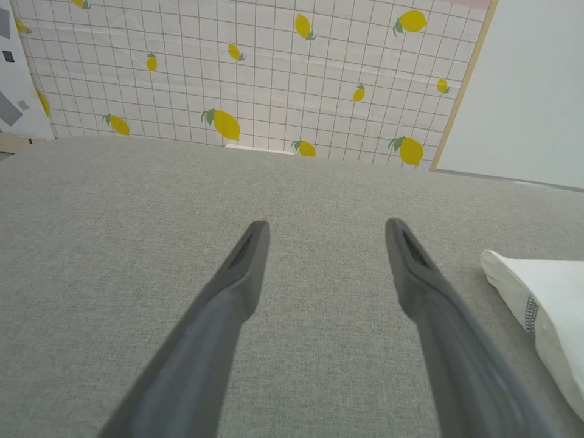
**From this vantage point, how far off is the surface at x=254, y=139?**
The distance between the camera and the surface at x=254, y=139 comes out to 96.9 centimeters.

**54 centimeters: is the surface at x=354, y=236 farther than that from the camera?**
Nope

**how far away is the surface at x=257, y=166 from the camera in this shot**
The camera sees the surface at x=257, y=166 at a depth of 40.6 centimeters.

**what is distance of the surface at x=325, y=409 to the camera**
From the viewpoint of this photo, the surface at x=325, y=409 is 17.5 centimeters away.

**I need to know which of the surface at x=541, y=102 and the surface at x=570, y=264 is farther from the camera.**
In terms of distance to the camera, between the surface at x=541, y=102 and the surface at x=570, y=264 the larger belongs to the surface at x=541, y=102.

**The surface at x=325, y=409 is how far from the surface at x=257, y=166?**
The segment joining the surface at x=257, y=166 and the surface at x=325, y=409 has a length of 30.1 centimeters.

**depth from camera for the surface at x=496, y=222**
The scene depth at the surface at x=496, y=222 is 33.2 centimeters.

